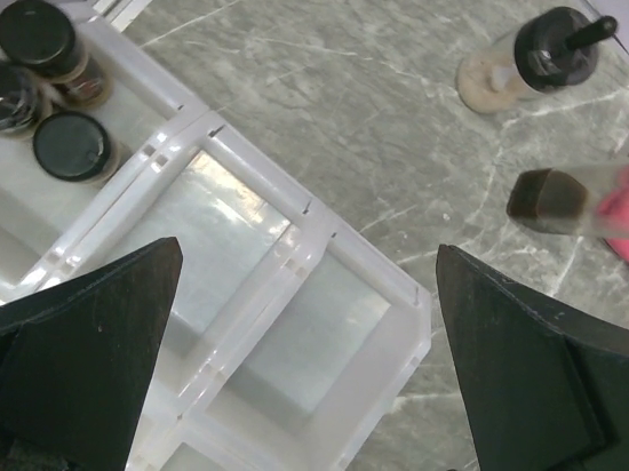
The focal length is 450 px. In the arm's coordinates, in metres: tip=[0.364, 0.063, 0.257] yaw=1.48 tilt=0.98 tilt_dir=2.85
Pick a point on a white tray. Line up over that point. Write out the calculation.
White tray: pixel (297, 333)
Spot straight below the gripper: (239, 238)
Gap right in the picture ≈ 0.053 m
Gap up in the picture ≈ -0.083 m
Picture right, in the arm's axes = (cos(yaw), sin(yaw)) = (cos(1.48), sin(1.48)) = (0.091, 0.996)
Picture up, in the arm's axes = (-sin(yaw), cos(yaw)) = (-0.996, 0.091)
Move = gap right × picture right + gap up × picture up = 0.053 × (0.091, 0.996) + (-0.083) × (-0.996, 0.091) = (0.087, 0.045) m
New position = tip + move = (0.364, 0.063) + (0.087, 0.045) = (0.451, 0.108) m
Length of the move = √(0.087² + 0.045²) = 0.098 m
Lined up before moving (within 0.02 m)? 0.098 ≥ 0.02, so no
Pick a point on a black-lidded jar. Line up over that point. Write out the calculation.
Black-lidded jar: pixel (38, 37)
Spot straight below the gripper: (239, 238)
Gap right in the picture ≈ -0.125 m
Gap up in the picture ≈ 0.115 m
Picture right, in the arm's axes = (cos(yaw), sin(yaw)) = (cos(1.48), sin(1.48)) = (0.091, 0.996)
Picture up, in the arm's axes = (-sin(yaw), cos(yaw)) = (-0.996, 0.091)
Move = gap right × picture right + gap up × picture up = -0.125 × (0.091, 0.996) + 0.115 × (-0.996, 0.091) = (-0.126, -0.114) m
New position = tip + move = (0.364, 0.063) + (-0.126, -0.114) = (0.238, -0.051) m
Length of the move = √((-0.126)² + (-0.114)²) = 0.170 m
Lined up before moving (within 0.02 m)? 0.170 ≥ 0.02, so no
